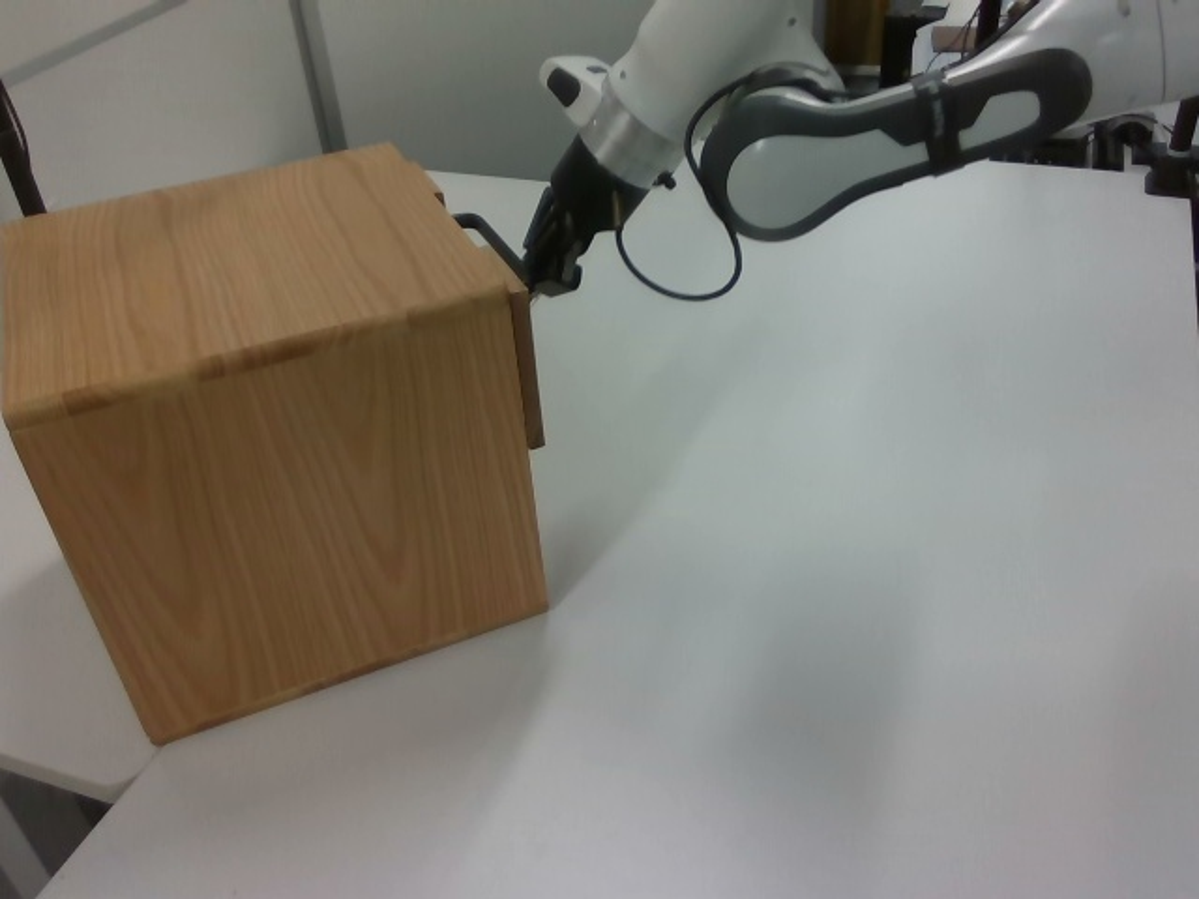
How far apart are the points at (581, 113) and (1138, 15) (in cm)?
39.5
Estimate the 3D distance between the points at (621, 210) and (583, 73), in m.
0.110
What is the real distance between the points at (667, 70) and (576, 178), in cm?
12.3
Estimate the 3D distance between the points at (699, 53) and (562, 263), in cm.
20.9
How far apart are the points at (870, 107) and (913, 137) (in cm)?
3.5
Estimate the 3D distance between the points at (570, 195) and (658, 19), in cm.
15.7
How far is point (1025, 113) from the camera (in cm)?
75.2
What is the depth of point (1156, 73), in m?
0.758
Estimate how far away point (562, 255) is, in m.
0.968
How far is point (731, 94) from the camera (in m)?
0.862
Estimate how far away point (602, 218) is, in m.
0.932
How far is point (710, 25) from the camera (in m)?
0.811
